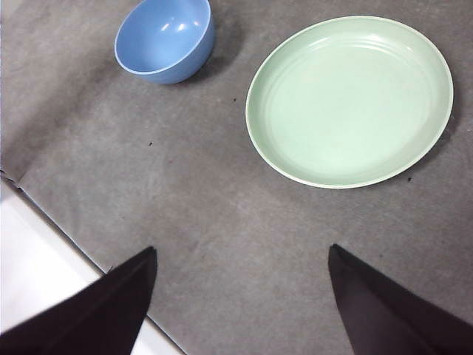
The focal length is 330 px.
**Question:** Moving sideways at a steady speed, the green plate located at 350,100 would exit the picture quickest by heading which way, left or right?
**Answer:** right

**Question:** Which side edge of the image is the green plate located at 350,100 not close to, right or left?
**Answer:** left

